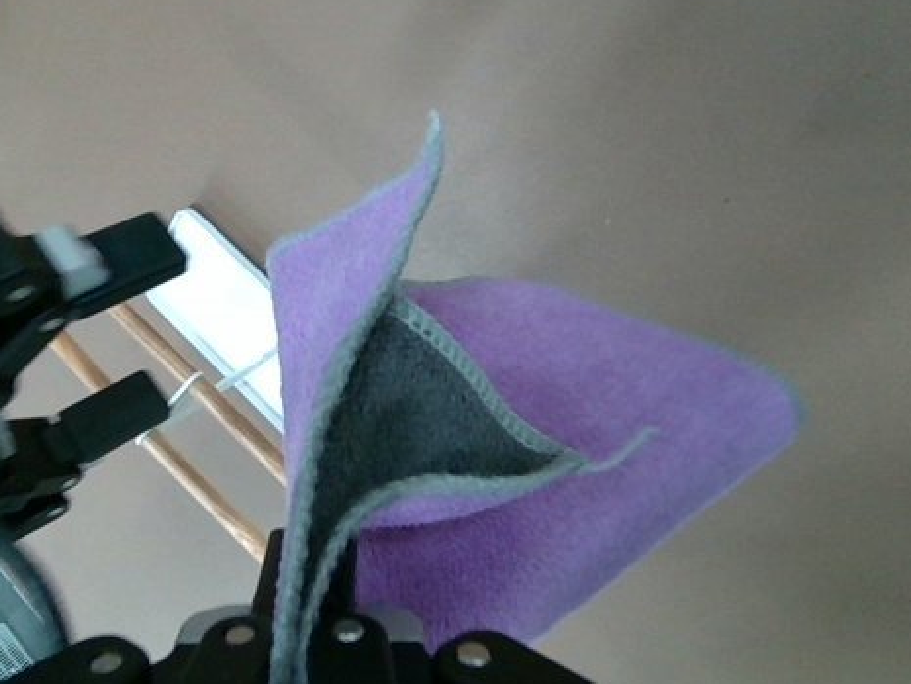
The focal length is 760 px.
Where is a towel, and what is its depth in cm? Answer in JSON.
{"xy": [506, 436], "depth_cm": 16.6}
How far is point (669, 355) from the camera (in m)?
0.211
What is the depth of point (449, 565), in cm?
15.6
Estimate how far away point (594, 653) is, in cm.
53.6
